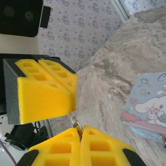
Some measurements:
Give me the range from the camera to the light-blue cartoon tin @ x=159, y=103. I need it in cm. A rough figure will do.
25
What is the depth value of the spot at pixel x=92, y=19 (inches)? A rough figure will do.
30
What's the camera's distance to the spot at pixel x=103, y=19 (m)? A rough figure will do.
0.78
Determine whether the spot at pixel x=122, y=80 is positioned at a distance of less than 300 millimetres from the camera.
No
